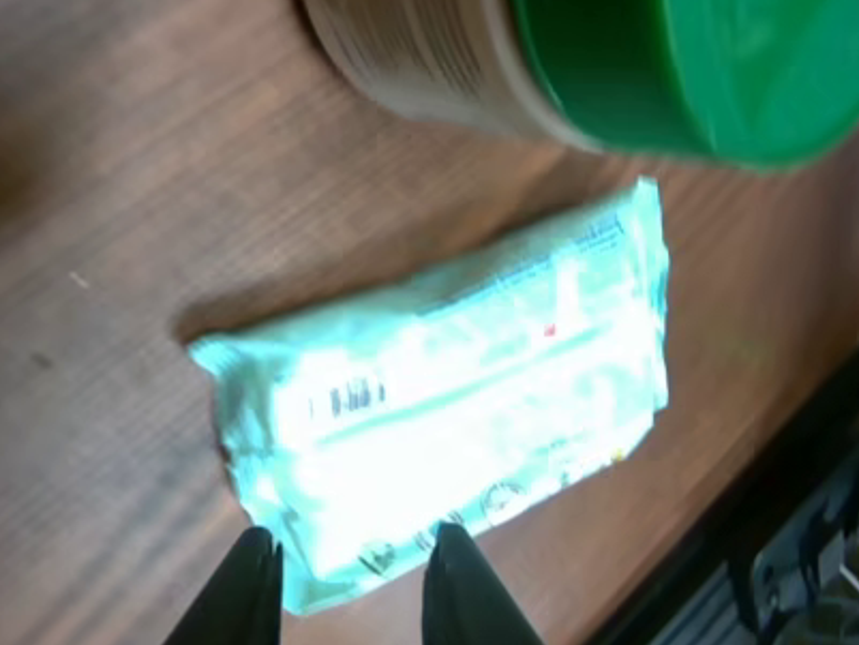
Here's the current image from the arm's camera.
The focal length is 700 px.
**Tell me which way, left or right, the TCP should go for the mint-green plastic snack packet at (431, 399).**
Right

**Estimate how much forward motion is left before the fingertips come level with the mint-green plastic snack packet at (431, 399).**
2.7 inches

